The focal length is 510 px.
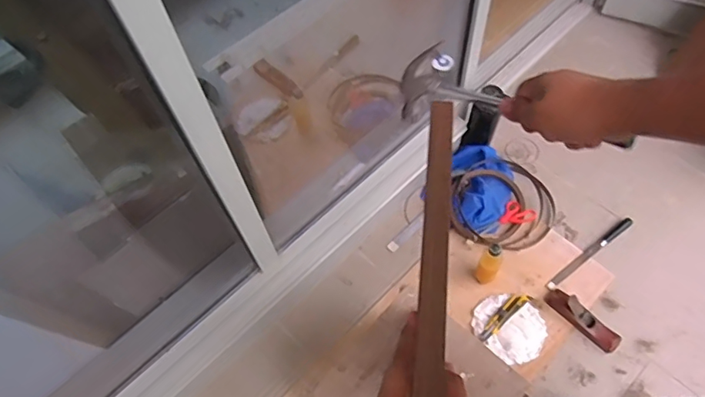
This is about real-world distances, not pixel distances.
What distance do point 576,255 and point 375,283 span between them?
0.543 metres

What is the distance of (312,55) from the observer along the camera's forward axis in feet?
5.764

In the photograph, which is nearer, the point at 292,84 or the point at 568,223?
the point at 568,223

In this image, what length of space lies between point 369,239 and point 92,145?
0.761 metres

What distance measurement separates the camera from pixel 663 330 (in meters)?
1.263

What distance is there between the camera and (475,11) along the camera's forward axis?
1.212 meters

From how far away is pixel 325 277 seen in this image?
1.357 meters

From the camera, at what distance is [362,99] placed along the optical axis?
1615 millimetres

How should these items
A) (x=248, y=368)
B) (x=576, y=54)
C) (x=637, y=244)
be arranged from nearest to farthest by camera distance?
(x=248, y=368) → (x=637, y=244) → (x=576, y=54)

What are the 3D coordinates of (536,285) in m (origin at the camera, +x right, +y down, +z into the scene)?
(0.479, 0.228, 1.339)

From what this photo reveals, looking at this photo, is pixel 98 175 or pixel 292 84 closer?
pixel 98 175

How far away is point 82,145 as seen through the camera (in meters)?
1.311

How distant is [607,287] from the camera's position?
4.344 ft

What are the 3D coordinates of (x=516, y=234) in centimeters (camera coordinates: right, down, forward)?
(44.9, 9.8, 140.2)

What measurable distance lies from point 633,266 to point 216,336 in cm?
107.7

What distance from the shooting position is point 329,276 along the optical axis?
1.359 metres

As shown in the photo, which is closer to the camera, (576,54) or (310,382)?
(310,382)

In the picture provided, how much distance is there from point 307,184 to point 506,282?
633mm

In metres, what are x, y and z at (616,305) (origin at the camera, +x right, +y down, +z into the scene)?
(0.670, 0.272, 1.300)

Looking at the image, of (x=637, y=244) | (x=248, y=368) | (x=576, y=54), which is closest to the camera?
(x=248, y=368)

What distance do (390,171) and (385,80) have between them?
47.1 cm

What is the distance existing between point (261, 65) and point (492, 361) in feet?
3.963

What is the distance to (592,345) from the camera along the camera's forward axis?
1266mm
